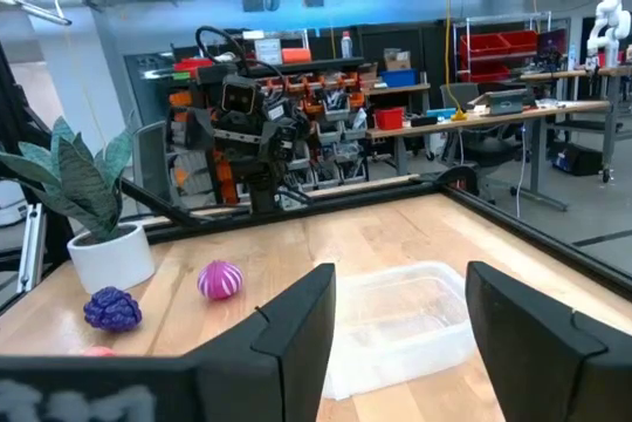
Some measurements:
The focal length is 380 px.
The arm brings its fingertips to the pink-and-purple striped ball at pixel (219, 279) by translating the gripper 19.2 cm to the left, 19.0 cm down and 31.9 cm forward.
